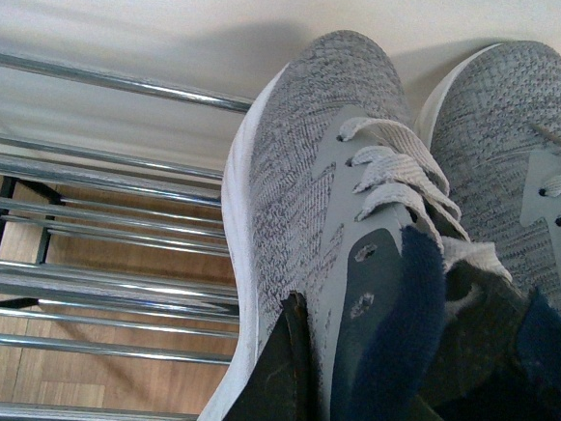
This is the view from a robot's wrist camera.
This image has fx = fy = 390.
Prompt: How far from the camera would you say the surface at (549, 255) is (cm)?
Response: 15.8 centimeters

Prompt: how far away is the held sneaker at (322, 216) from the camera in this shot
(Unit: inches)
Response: 3.9 inches

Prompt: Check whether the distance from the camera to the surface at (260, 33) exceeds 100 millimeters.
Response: yep

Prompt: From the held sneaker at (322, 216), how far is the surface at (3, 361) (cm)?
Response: 73.0 centimeters

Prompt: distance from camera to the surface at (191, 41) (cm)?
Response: 22.1 centimeters

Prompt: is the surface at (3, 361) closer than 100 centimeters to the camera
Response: yep

